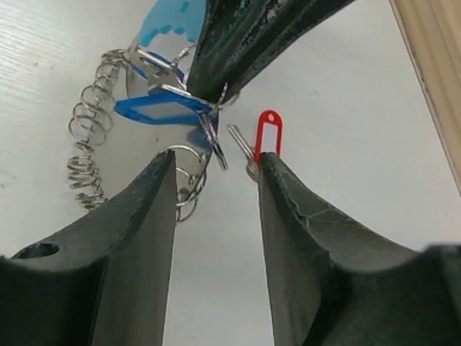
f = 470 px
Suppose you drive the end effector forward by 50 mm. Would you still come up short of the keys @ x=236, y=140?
yes
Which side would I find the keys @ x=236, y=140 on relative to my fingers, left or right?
right
